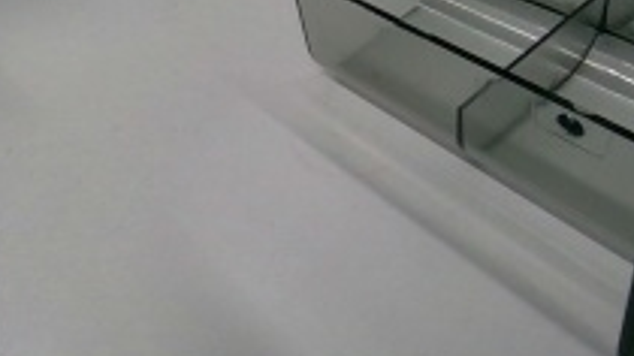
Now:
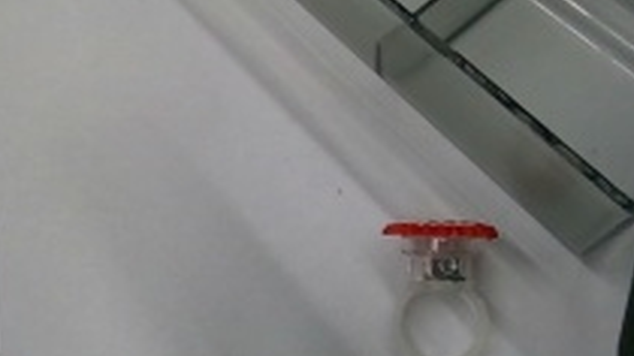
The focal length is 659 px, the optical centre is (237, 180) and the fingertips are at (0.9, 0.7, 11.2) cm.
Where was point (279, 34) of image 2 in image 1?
[526, 240]
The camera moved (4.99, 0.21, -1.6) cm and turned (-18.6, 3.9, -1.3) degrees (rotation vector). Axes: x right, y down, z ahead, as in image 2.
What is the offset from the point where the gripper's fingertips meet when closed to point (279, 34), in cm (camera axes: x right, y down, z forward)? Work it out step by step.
Same point in image 1: (526, 240)
Lens distortion: small
Corrected for the turn = (526, 240) rotated by (18.6, -3.9, 1.3) degrees = (480, 30)
Parallax in x = 480 − 279 = 201 px
Pixels from centre = 480 − 237 = 243 px
Depth = (focal length × move right − pixels from centre × move ahead) ÷ parallax = (659 × 4.99 − 243 × (-1.6)) ÷ 201 = (3288.41 − (-388.8)) ÷ 201 = 3677.21 ÷ 201 = 18.3 cm
Right of the camera = (x − centre x) × depth ÷ focal length = (279 − 237) × 18.3 ÷ 659 = 1.2 cm
Down from the camera = (y − centre y) × depth ÷ focal length = (34 − 180) × 18.3 ÷ 659 = -4.1 cm
Offset = (right, down, depth) − fingertips = (1.2, -4.1, 18.3) − (0.9, 0.7, 11.2) = (0.3, -4.8, 7.1) cm
Between the fingers? no
